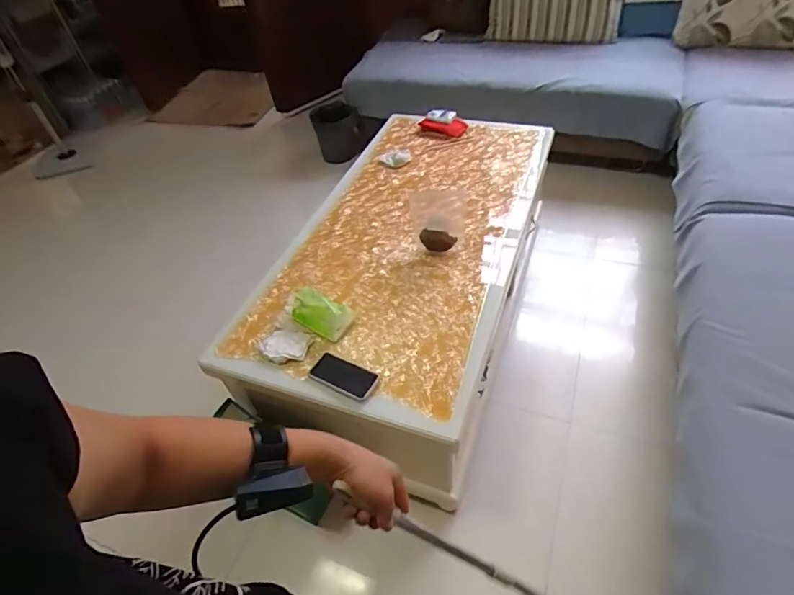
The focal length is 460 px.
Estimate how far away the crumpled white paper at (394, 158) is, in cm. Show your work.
Edge pixels: (381, 163), (410, 151)
True span ~ 11.9 cm
Apparent span = sqrt((410 - 381)**2 + (163 - 151)**2) = 31 px
Depth = focal length * true span / apparent span = 460 * 11.9 / 31 = 176.6 cm
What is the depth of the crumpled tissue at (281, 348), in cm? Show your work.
Edge pixels: (258, 345), (309, 345)
True span ~ 12.9 cm
Apparent span = 309 - 258 = 51 px
Depth = focal length * true span / apparent span = 460 * 12.9 / 51 = 116.4 cm
